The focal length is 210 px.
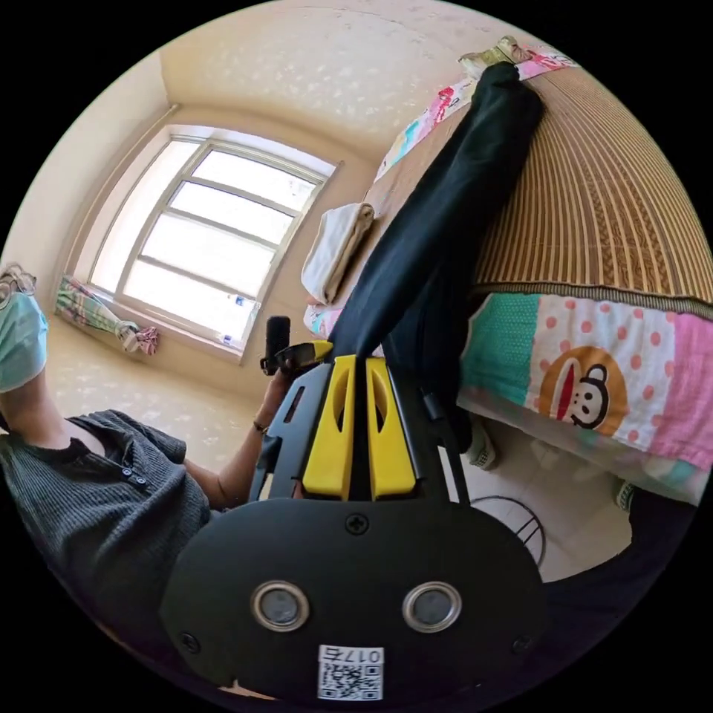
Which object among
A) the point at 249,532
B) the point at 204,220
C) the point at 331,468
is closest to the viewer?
the point at 249,532

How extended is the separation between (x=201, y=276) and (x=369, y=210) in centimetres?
155.8

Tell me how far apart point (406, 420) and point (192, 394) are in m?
1.747

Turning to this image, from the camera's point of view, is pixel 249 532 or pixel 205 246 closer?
pixel 249 532

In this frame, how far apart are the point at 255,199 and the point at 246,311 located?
1026mm

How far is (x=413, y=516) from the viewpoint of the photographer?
0.046m

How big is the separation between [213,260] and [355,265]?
4.929 feet

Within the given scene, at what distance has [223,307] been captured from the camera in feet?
4.803

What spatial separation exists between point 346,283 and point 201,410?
1327 millimetres

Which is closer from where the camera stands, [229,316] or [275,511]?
[275,511]

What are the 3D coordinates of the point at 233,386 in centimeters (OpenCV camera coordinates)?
(-100.6, 17.0, 152.1)

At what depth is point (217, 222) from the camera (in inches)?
50.81

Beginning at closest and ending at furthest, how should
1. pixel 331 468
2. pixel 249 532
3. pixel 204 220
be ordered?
1. pixel 249 532
2. pixel 331 468
3. pixel 204 220

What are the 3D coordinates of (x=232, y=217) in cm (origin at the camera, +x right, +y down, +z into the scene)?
(-107.8, -126.5, 134.0)

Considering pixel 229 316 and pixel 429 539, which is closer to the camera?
pixel 429 539

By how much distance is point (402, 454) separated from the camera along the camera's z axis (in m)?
0.068

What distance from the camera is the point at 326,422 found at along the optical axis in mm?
79

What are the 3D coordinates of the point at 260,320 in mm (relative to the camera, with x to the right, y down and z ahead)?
(-743, -341, 1475)

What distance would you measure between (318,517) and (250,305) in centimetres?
176.3

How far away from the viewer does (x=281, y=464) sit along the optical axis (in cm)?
6.5

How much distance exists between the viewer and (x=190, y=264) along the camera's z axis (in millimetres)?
1304

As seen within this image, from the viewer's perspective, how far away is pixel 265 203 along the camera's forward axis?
140.1 cm

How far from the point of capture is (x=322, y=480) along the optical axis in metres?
0.060
